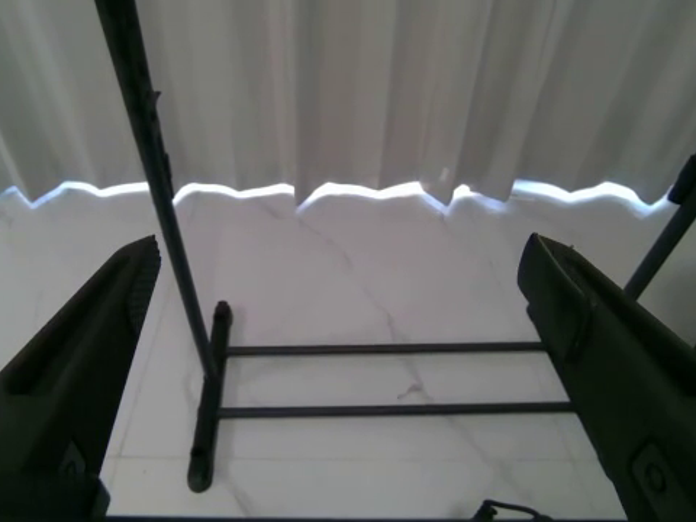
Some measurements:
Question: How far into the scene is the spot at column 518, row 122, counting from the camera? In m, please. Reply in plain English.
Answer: The depth of the spot at column 518, row 122 is 1.256 metres.

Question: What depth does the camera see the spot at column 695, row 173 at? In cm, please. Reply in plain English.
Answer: From the viewpoint of this photo, the spot at column 695, row 173 is 66.7 centimetres away.

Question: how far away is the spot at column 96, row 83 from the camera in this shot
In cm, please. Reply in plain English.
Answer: The spot at column 96, row 83 sits 114.3 centimetres from the camera.

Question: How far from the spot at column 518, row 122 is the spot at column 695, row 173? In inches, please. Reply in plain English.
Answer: Going straight from the spot at column 695, row 173 to the spot at column 518, row 122 covers 25.1 inches.

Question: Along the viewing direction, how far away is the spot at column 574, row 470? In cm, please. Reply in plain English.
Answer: The estimated depth of the spot at column 574, row 470 from the camera is 85.7 centimetres.

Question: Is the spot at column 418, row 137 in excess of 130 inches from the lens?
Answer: no

